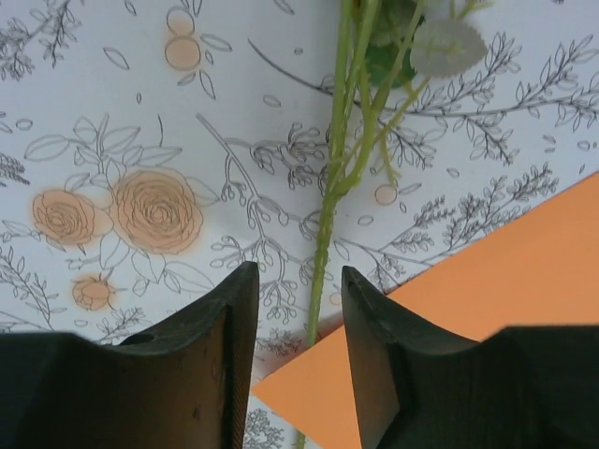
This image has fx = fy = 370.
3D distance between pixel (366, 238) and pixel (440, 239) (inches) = 1.3
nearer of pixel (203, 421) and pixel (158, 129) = pixel (203, 421)
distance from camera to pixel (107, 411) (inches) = 1.6
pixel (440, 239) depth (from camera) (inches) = 6.3
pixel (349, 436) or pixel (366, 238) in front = pixel (366, 238)
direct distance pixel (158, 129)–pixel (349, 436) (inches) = 7.6
